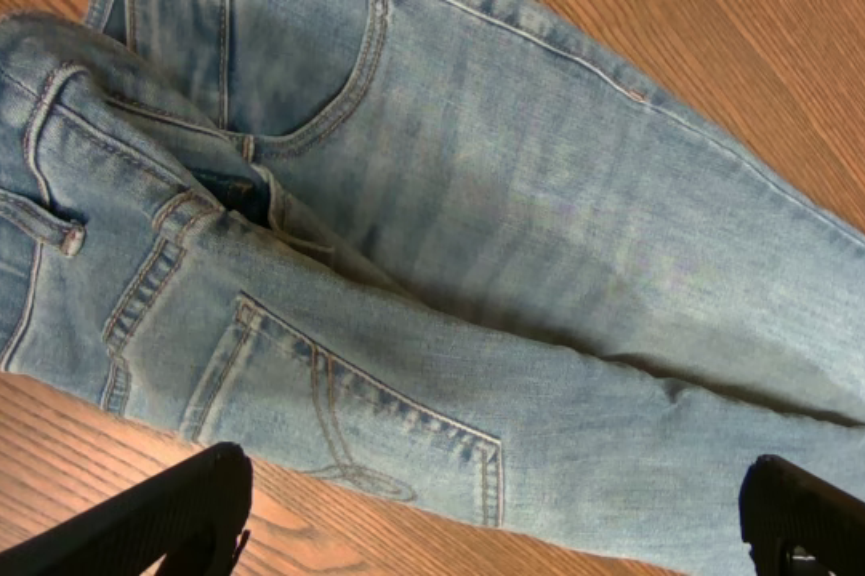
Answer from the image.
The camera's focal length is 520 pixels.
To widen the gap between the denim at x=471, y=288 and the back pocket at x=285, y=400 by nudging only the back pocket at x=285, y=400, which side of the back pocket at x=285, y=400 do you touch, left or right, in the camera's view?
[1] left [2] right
[2]
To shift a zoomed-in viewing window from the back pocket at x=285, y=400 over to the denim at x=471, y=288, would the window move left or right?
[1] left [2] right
[2]
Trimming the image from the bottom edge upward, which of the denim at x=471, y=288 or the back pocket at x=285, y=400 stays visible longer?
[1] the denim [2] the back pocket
[1]
